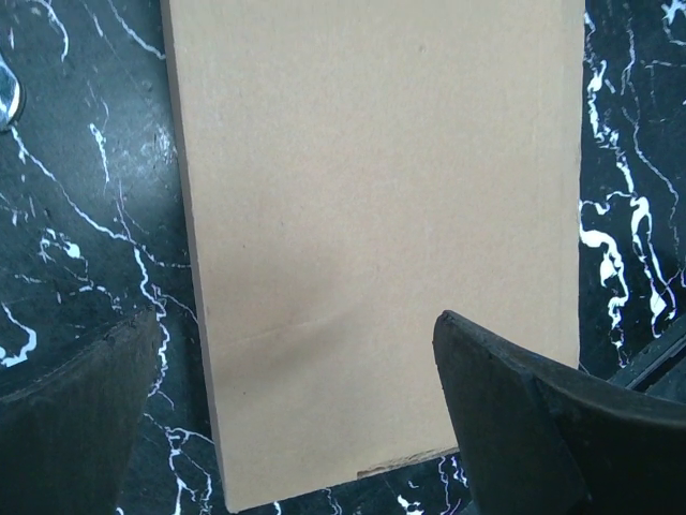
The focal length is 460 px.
- How far away from the viewer does point (190, 397) sit (cm)?
- Close to 24 cm.
- How far away from the viewer does point (647, 218) sit (cm)?
- Close to 36 cm.
- How far away from the viewer does point (3, 173) sit (cm)?
- Close to 20 cm.
- How far away from the viewer does point (566, 299) sit (cm)?
- Close to 25 cm.
- How far away from the viewer does point (278, 137) sit (cm)?
- Close to 18 cm.
- How far away from the viewer does point (447, 365) sit (cm)?
- Close to 14 cm.
- Checking: how far is point (77, 35) from my camera right now (cm)?
- 20 cm.
